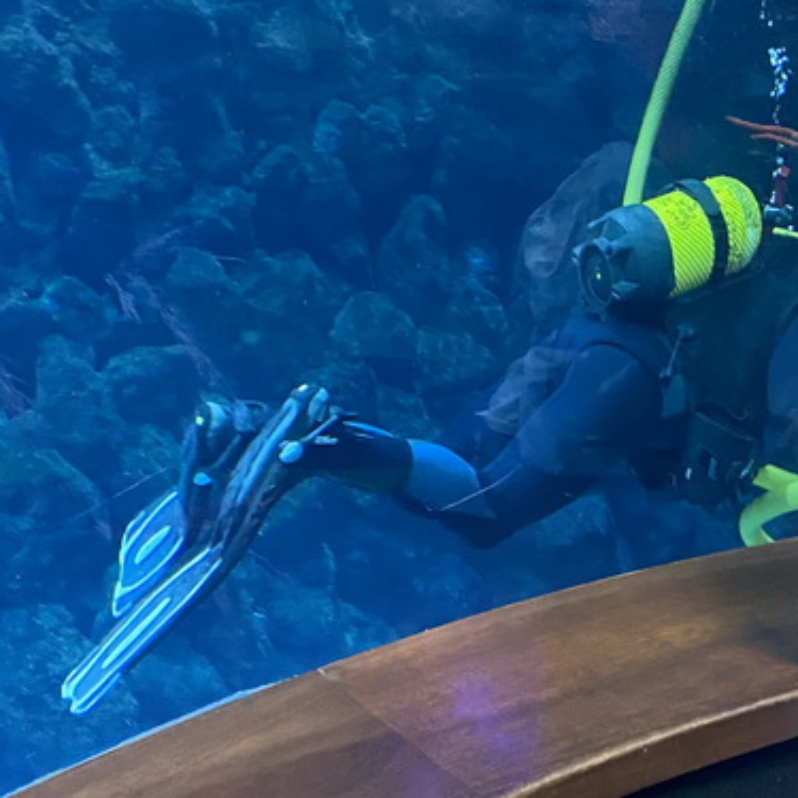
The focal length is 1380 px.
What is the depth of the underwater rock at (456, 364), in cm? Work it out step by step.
Edge pixels: (420, 364), (501, 364)
Actual span ≈ 14.9 cm
Span in pixels = 501 − 420 = 81 px
Distance = focal length × actual span / span in pixels = 1380 × 14.9 / 81 = 253.9 cm
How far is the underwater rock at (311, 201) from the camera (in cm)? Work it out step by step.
Edge pixels: (309, 148), (309, 255)
Actual span ≈ 18.7 cm
Span in pixels = 255 − 148 = 107 px
Distance = focal length × actual span / span in pixels = 1380 × 18.7 / 107 = 241.2 cm
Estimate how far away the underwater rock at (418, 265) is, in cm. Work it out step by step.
Edge pixels: (417, 194), (417, 320)
Actual span ≈ 22.5 cm
Span in pixels = 320 − 194 = 126 px
Distance = focal length × actual span / span in pixels = 1380 × 22.5 / 126 = 246.4 cm
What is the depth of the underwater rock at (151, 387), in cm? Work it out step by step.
Edge pixels: (101, 384), (202, 384)
Actual span ≈ 18.4 cm
Span in pixels = 202 − 101 = 101 px
Distance = focal length × actual span / span in pixels = 1380 × 18.4 / 101 = 251.4 cm
